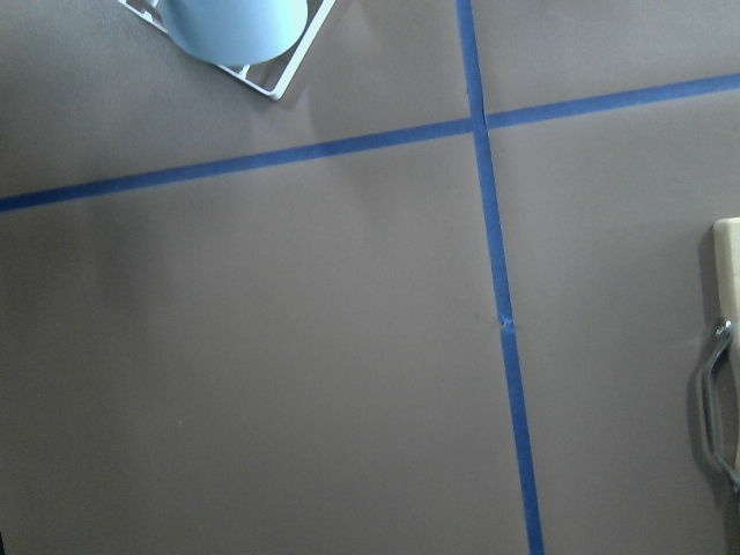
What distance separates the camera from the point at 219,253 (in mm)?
378

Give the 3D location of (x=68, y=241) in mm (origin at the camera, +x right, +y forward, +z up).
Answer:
(-218, 387, 29)

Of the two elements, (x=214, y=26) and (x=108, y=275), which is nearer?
(x=214, y=26)

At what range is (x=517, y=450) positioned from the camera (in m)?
0.36

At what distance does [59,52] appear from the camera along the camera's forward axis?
1.250ft

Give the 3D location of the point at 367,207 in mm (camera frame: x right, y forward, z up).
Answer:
(-2, 367, 50)

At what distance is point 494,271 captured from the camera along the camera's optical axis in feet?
1.18

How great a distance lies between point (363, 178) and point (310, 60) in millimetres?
88

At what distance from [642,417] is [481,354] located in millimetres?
113

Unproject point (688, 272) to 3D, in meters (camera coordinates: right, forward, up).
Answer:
(0.206, 0.348, 0.005)

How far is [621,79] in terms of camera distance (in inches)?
13.66

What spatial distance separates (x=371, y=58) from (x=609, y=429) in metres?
0.29

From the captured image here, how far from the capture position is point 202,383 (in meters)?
0.38

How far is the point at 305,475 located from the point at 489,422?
13.4 cm

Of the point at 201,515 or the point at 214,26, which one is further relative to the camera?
the point at 201,515

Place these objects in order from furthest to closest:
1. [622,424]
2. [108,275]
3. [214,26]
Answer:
[108,275] → [622,424] → [214,26]

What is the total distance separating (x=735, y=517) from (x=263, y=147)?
402 mm

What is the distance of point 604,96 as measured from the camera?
0.35m

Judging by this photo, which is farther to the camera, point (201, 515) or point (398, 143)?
point (201, 515)

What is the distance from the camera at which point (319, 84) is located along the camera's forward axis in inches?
14.39

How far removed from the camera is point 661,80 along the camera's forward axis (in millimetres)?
345

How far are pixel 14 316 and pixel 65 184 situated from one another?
0.10 metres

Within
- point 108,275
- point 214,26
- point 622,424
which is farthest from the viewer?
point 108,275
